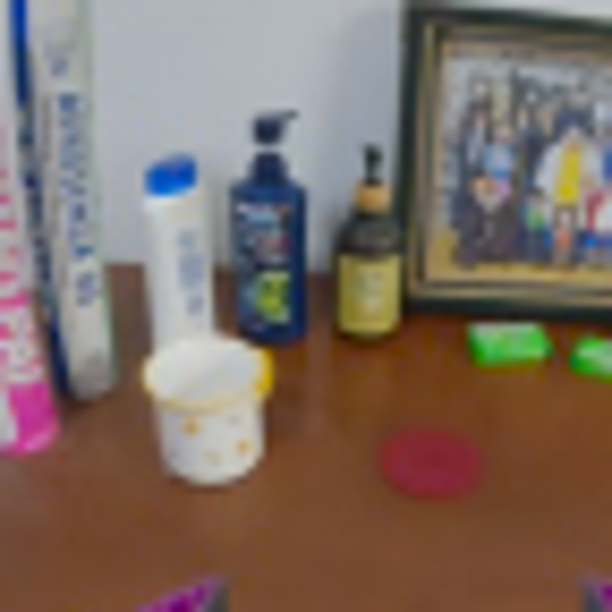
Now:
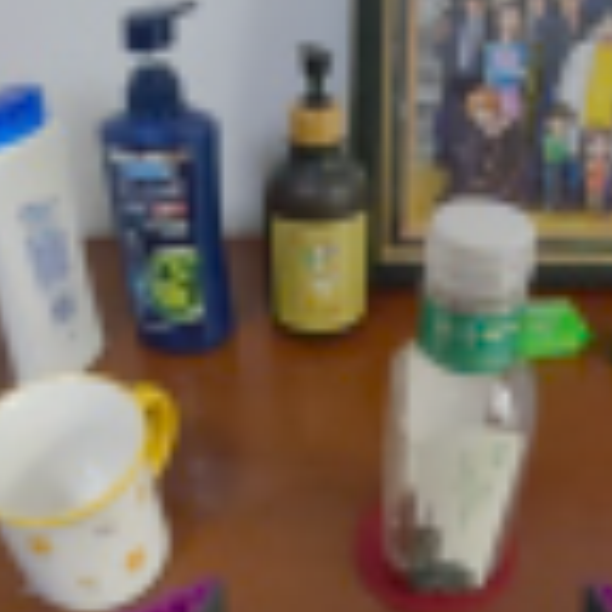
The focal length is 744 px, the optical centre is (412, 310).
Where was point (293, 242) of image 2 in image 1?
[352, 272]
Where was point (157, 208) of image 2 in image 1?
[264, 243]
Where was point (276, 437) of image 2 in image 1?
[333, 396]
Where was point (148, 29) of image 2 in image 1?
[267, 129]
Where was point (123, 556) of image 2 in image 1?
[236, 443]
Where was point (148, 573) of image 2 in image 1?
[248, 462]
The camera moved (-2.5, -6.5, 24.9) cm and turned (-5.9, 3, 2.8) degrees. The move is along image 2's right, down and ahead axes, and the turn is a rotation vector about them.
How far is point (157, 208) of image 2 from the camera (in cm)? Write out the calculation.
In image 1: (264, 243)
Lens distortion: too large to triangulate
Estimated depth: about 44.4 cm
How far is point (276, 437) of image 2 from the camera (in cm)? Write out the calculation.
In image 1: (333, 396)
Lens distortion: small
Corrected for the turn = (333, 396) rotated by (5.9, -3, -2.8) degrees = (296, 324)
Parallax in y = 324 - 437 = -113 px
Pixels from centre = 324 - 310 = 14 px
Depth = (focal length * move down - pixels from centre * move ahead) / parallax = (744 * (-6.5) - 14 * 24.9) / (-113) = (-4836 - 348.6) / (-113) = -5184.6 / (-113) = 45.9 cm
